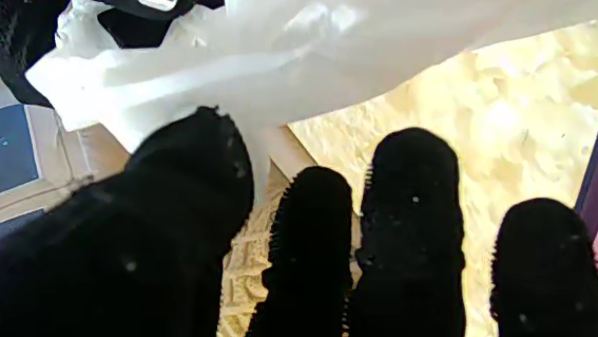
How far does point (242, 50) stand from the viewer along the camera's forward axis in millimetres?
124

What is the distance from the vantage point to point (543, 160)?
0.34m

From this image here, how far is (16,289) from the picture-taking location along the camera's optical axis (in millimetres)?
59

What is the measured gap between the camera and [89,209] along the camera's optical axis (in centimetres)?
7.1

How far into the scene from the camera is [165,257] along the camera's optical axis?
7.2 centimetres

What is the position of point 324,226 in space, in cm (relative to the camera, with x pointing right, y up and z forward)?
(0.5, -1.3, 13.4)

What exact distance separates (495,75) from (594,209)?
152 mm

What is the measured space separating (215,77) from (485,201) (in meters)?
0.32

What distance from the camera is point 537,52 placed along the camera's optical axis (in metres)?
0.31

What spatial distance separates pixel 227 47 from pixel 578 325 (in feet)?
0.29

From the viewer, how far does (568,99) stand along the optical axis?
0.30 meters

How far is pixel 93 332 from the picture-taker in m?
0.06

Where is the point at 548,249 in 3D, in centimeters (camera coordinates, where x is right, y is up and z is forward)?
(4.7, -1.6, 11.5)

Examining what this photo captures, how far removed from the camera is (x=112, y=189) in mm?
76

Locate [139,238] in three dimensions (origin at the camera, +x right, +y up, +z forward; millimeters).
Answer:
(-20, -9, 71)
